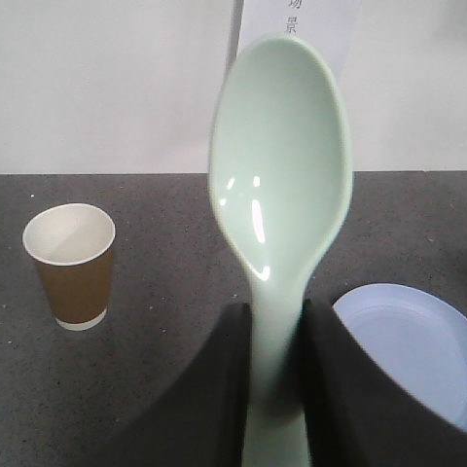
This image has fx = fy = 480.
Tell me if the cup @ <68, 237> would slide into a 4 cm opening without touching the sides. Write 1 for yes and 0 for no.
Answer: 0
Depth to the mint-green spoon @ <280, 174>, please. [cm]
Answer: Roughly 12.9 cm.
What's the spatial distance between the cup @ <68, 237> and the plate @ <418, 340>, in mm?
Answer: ~446 mm
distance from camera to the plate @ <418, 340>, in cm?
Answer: The depth is 61.6 cm.
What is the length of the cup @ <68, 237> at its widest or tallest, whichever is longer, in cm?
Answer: 13.9 cm, roughly.
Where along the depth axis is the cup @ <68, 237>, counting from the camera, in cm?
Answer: The cup @ <68, 237> sits about 54.3 cm away.
